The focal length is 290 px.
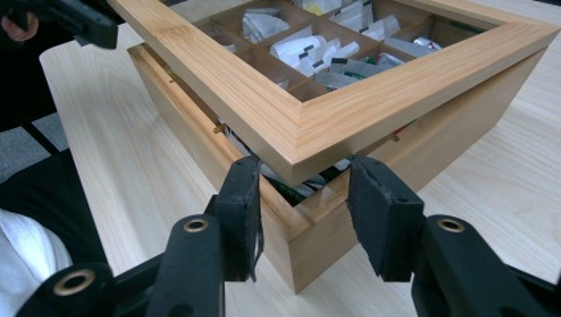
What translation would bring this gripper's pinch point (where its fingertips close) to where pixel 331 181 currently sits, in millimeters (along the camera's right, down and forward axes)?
(15, 4, 22)

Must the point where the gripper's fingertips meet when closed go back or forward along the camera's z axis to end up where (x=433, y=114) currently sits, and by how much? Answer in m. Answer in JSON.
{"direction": "forward", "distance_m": 0.050}

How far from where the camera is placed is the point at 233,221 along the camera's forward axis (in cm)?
7.1

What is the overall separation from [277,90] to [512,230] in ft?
0.616

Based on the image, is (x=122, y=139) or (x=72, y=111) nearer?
(x=122, y=139)

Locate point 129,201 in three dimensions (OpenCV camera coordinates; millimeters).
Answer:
(-122, 35, 231)

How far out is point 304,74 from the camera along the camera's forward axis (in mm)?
208

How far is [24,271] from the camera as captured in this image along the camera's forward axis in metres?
0.214

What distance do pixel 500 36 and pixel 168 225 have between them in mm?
261

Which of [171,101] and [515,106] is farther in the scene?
[515,106]

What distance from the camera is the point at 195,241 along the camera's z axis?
0.207ft

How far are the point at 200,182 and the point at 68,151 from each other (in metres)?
0.244

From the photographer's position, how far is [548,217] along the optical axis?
0.194 metres

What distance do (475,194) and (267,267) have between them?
159mm

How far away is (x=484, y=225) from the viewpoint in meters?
0.193

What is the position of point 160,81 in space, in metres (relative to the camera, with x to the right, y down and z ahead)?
(-0.087, -0.056, 0.208)

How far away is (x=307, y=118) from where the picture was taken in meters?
0.098

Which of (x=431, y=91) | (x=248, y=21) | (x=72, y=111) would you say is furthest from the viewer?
(x=72, y=111)

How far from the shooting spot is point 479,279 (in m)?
0.051

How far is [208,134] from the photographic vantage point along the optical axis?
0.540 ft

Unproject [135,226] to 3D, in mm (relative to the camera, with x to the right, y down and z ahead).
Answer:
(-108, 52, 215)

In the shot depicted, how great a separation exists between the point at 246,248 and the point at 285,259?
74mm

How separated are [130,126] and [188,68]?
0.191 metres

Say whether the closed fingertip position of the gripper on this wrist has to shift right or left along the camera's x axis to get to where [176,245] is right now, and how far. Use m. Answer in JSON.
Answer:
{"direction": "left", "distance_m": 0.031}

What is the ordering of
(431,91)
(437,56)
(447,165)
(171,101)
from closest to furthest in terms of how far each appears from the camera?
(431,91)
(437,56)
(171,101)
(447,165)

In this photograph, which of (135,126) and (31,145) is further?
(31,145)

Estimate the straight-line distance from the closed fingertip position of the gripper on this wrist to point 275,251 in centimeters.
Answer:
5.9
